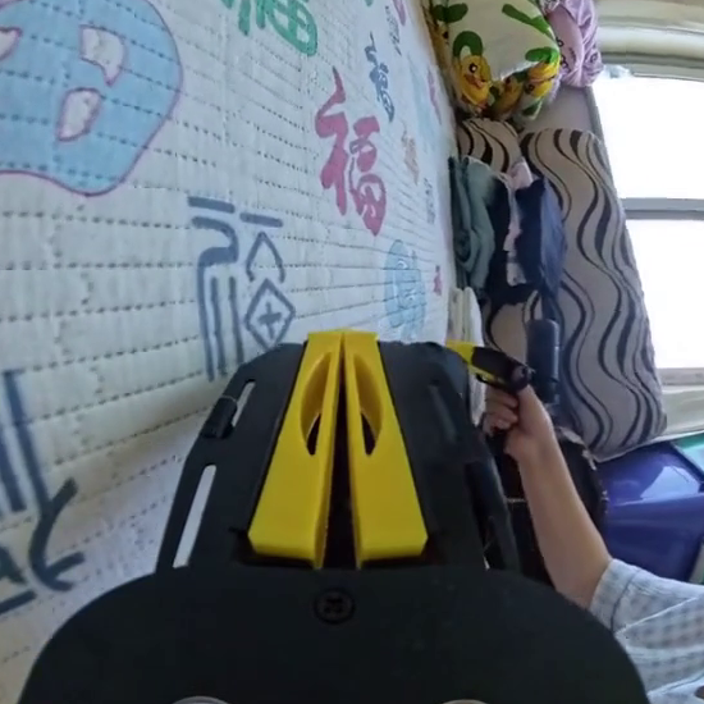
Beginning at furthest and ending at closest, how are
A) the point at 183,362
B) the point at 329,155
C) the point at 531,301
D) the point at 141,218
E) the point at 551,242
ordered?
the point at 531,301
the point at 551,242
the point at 329,155
the point at 183,362
the point at 141,218

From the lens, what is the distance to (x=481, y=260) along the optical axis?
2.611 feet

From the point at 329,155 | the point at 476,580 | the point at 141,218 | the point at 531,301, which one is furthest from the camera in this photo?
the point at 531,301

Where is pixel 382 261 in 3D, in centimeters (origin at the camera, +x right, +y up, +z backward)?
(2.8, 8.2, -31.9)

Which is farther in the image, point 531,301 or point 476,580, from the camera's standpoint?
point 531,301

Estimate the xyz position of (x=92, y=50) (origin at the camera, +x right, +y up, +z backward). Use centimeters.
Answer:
(-9.0, 10.2, -7.5)

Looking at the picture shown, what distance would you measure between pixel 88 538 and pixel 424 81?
2.565 ft

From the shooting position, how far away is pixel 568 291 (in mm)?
1003

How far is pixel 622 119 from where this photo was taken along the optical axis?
117.9 centimetres

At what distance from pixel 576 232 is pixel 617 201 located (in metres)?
0.231

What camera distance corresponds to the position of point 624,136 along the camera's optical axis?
120.1 cm

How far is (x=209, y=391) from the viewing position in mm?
144

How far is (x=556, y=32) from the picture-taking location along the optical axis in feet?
2.403

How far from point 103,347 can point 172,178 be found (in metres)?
0.069

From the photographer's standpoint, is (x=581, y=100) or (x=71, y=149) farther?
(x=581, y=100)

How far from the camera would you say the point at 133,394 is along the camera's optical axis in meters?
0.112

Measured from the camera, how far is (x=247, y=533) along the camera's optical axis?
0.066m

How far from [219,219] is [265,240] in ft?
0.108

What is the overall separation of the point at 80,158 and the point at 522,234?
33.70 inches

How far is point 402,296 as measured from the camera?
0.376 metres

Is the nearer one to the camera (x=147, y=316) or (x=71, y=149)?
(x=71, y=149)

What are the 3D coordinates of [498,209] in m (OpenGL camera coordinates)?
(0.365, 0.346, -0.800)

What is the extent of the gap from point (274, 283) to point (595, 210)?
1212 mm
